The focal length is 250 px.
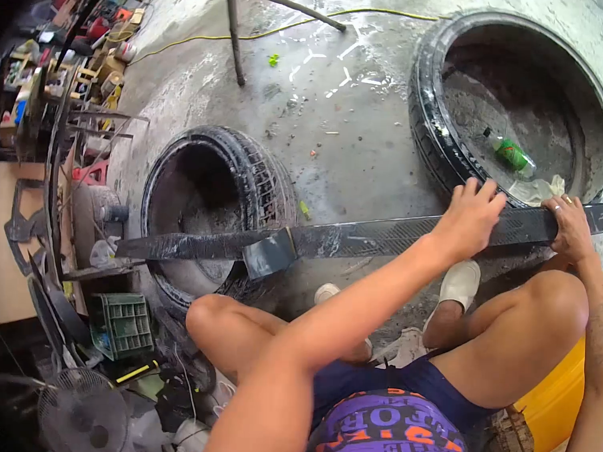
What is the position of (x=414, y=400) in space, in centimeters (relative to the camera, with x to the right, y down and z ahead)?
(17.7, 29.7, 30.1)

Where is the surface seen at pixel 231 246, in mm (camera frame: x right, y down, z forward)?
(-157, 45, 533)

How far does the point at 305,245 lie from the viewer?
46.2cm

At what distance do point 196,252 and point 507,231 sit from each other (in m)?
0.679

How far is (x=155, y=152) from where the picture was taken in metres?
1.105

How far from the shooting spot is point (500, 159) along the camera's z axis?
1.688 feet

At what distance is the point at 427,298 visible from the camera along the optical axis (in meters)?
0.621

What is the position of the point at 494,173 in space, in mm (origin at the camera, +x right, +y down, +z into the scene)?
(548, -158, 532)

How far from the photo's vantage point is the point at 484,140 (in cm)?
53.4

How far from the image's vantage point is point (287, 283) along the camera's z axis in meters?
0.796

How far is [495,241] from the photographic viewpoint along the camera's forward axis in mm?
311

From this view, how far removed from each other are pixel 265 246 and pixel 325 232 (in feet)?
0.416

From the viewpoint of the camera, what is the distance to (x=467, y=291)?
20.70 inches

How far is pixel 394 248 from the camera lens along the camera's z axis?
390mm

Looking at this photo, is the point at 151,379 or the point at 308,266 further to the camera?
the point at 151,379

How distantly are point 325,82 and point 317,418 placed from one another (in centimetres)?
95.9

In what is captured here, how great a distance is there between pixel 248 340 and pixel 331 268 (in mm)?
388

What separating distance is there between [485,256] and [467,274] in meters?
0.089

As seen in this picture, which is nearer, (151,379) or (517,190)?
(517,190)

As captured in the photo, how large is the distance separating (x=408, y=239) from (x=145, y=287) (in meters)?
1.434
